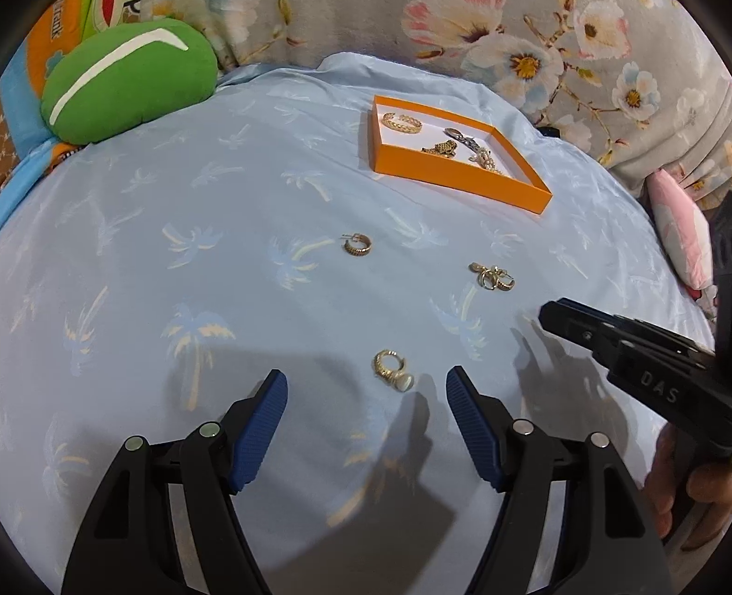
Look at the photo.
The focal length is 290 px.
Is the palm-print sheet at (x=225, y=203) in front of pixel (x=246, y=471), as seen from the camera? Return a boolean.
False
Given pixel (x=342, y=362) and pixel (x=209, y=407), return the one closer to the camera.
pixel (x=209, y=407)
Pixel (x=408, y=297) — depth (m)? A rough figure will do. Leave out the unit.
0.17
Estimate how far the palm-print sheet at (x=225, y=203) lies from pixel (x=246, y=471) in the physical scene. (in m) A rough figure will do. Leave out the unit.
0.19
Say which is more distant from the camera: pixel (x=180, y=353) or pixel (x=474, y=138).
pixel (x=474, y=138)
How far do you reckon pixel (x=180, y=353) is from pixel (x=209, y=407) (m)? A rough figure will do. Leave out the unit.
0.03
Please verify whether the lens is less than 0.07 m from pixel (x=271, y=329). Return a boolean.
False
